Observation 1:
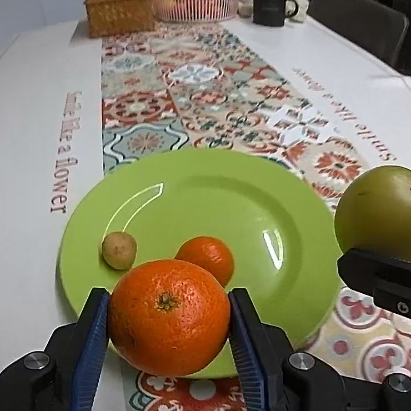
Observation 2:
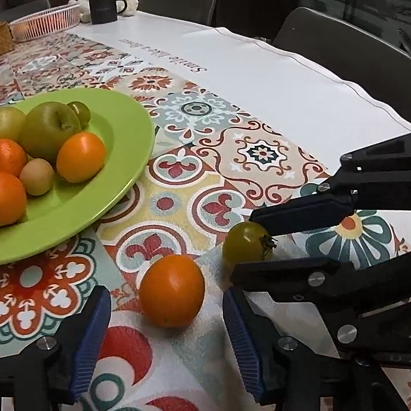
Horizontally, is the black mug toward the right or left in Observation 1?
right
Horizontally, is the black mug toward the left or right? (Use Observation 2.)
left
